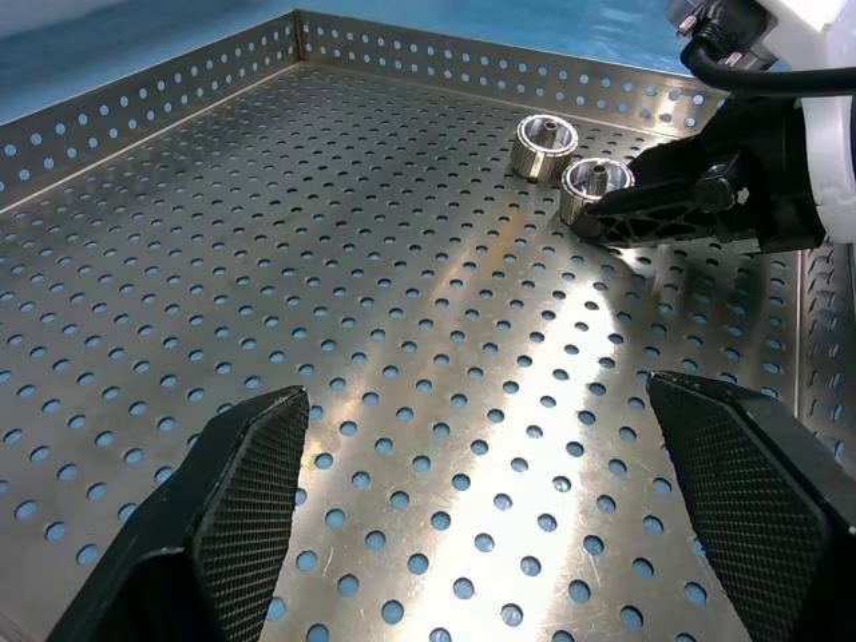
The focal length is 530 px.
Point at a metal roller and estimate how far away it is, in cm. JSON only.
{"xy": [545, 143], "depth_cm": 34.8}
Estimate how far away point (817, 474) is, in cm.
6.5
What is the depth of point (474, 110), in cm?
42.4
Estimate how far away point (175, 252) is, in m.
0.29
